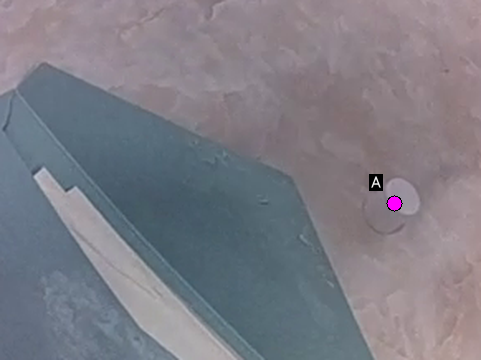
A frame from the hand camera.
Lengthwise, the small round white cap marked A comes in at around 0.03m.
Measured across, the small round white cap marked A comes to 0.02m.
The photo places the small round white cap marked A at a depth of 0.27m.
